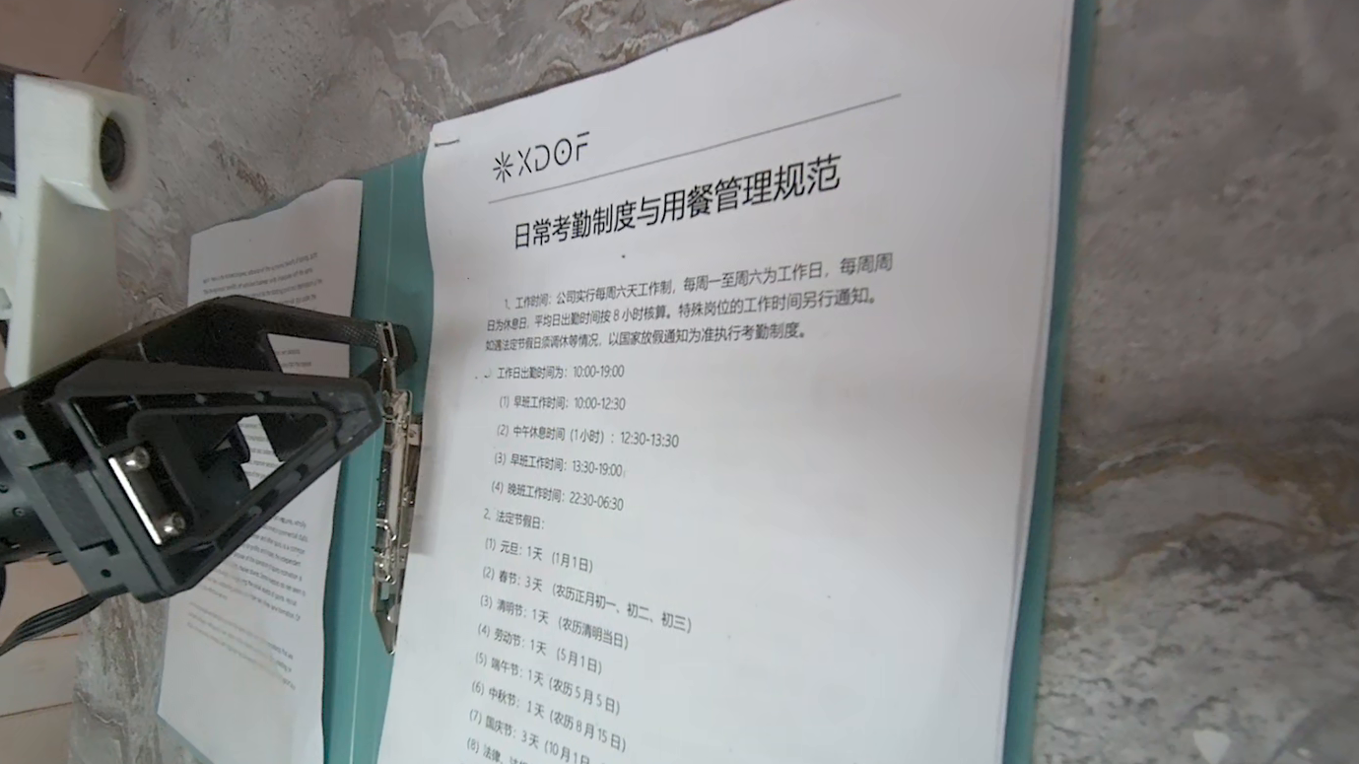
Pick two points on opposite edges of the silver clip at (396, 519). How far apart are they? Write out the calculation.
True size ≈ 10.5 cm
Edges: (393, 652), (400, 386)
Size in pixels = √((400 - 393)² + (652 - 386)²) = 266 px
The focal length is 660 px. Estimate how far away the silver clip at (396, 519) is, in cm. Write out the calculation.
Depth = focal length × true size / size in pixels = 660 × 10.5 / 266 = 26.1 cm
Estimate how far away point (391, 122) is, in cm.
30.4
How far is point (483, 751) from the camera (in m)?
0.240
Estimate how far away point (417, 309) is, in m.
0.281
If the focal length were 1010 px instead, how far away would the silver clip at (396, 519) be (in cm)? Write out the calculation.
Depth = focal length × true size / size in pixels = 1010 × 10.5 / 266 = 39.9 cm
